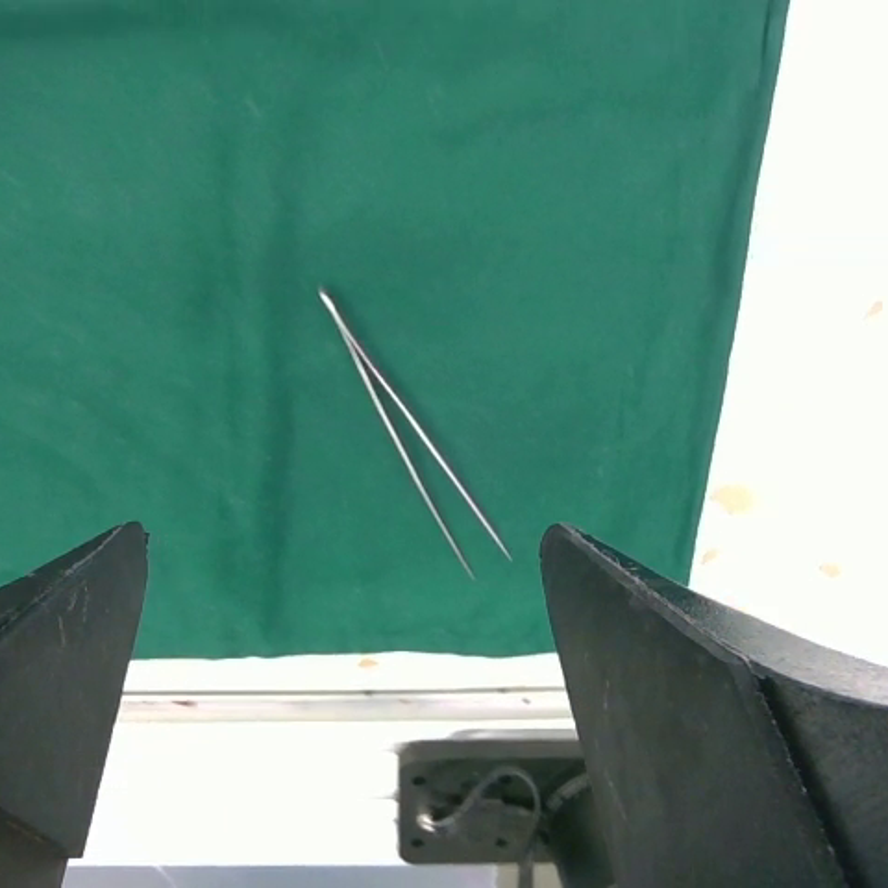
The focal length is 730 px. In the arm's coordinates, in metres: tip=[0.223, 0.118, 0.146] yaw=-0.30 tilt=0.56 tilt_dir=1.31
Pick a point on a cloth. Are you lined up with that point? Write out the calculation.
Cloth: pixel (49, 226)
Going straight down, the gripper lands at: (356, 391)
Error right in the picture ≈ -0.108 m
Error up in the picture ≈ 0.061 m
Picture right, in the arm's axes = (cos(yaw), sin(yaw)) = (cos(-0.30), sin(-0.30)) = (0.955, -0.296)
Picture up, in the arm's axes = (-sin(yaw), cos(yaw)) = (0.296, 0.955)
Move = error right × picture right + error up × picture up = -0.108 × (0.955, -0.296) + 0.061 × (0.296, 0.955) = (-0.085, 0.090) m
Goal = tip + move = (0.223, 0.118) + (-0.085, 0.090) = (0.138, 0.208) m
Distance to move = √((-0.085)² + 0.090²) = 0.124 m
Lined up (within 0.02 m)? 0.124 ≥ 0.02, so no
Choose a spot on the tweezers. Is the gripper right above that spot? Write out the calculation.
Tweezers: pixel (357, 352)
Going straight down, the gripper lands at: (356, 391)
Error right in the picture ≈ 0.001 m
Error up in the picture ≈ 0.015 m
Picture right, in the arm's axes = (cos(yaw), sin(yaw)) = (cos(-0.30), sin(-0.30)) = (0.955, -0.296)
Picture up, in the arm's axes = (-sin(yaw), cos(yaw)) = (0.296, 0.955)
Move = error right × picture right + error up × picture up = 0.001 × (0.955, -0.296) + 0.015 × (0.296, 0.955) = (0.005, 0.014) m
Goal = tip + move = (0.223, 0.118) + (0.005, 0.014) = (0.228, 0.132) m
Distance to move = √(0.005² + 0.014²) = 0.015 m
Lined up (within 0.02 m)? 0.015 < 0.02, so yes
